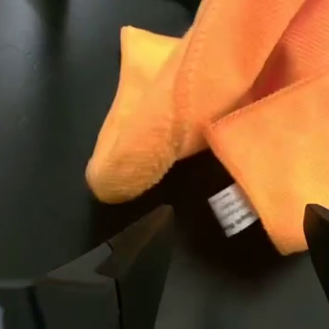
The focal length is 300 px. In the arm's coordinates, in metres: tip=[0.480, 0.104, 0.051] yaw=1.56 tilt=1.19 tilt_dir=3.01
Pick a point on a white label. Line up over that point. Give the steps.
White label: pixel (228, 210)
Going straight down, the gripper lands at: (199, 283)
Gap right in the picture ≈ 0.002 m
Gap up in the picture ≈ 0.015 m
Picture right, in the arm's axes = (cos(yaw), sin(yaw)) = (cos(1.56), sin(1.56)) = (0.011, 1.000)
Picture up, in the arm's axes = (-sin(yaw), cos(yaw)) = (-1.000, 0.011)
Move = gap right · picture right + gap up · picture up = 0.002 · (0.011, 1.000) + 0.015 · (-1.000, 0.011) = (-0.015, 0.002) m
New position = tip + move = (0.480, 0.104) + (-0.015, 0.002) = (0.465, 0.106) m
Distance to move = √((-0.015)² + 0.002²) = 0.015 m
Lined up to begin with (within 0.02 m)? 0.015 < 0.02, so yes
